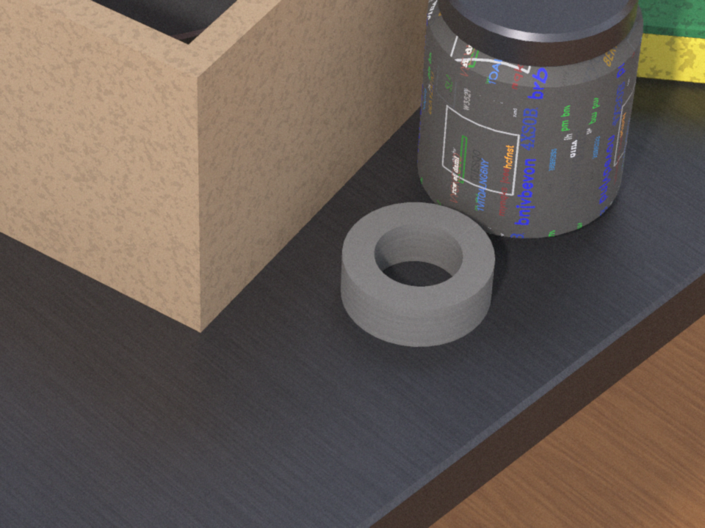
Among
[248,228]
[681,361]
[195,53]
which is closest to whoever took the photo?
[195,53]

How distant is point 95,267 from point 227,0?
15.8cm

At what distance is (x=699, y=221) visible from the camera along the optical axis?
969 mm

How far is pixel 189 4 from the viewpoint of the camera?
1.039 metres

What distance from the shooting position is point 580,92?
90.4cm

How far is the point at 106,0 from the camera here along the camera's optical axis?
3.408 ft

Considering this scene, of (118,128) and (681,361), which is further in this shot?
(681,361)

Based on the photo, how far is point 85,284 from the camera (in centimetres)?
93.5

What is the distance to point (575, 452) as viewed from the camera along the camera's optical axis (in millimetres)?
1861

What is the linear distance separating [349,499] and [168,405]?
7.5 cm

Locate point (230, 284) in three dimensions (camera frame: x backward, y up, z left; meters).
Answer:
(-0.925, -0.008, 0.044)

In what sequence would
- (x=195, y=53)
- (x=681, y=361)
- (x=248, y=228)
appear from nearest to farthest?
(x=195, y=53) → (x=248, y=228) → (x=681, y=361)

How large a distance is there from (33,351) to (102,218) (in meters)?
0.053

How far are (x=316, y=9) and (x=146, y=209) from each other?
9.1 centimetres

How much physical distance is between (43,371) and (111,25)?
0.131 m

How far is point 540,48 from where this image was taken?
890 millimetres

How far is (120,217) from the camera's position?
2.969 feet

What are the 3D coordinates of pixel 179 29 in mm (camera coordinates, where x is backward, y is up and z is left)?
(-1027, 94, 69)

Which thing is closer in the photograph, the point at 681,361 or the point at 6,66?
the point at 6,66

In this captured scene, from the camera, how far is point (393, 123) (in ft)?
3.259

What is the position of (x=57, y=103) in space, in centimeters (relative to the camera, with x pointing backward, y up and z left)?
(-88.6, 5.5, 10.1)

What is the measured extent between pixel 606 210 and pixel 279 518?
194 mm

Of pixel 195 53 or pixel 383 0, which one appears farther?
pixel 383 0
